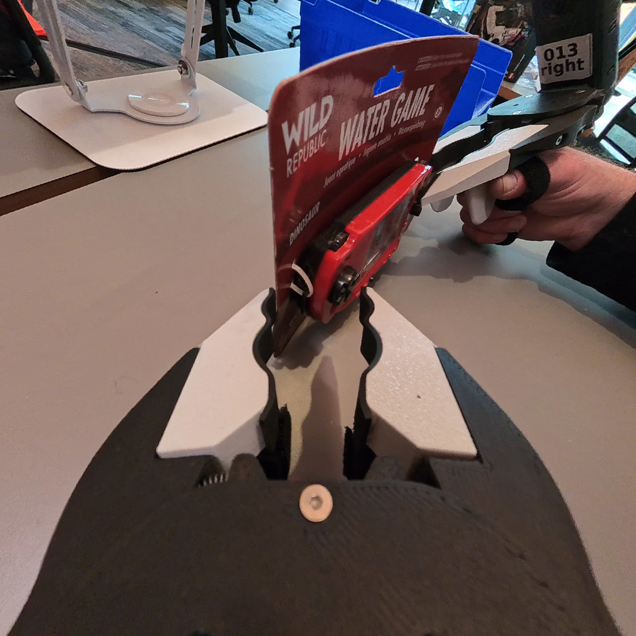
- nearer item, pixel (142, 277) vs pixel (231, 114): pixel (142, 277)
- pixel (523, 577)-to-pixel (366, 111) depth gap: 76 mm
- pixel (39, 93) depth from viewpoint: 280 mm
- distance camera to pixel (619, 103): 1890 mm
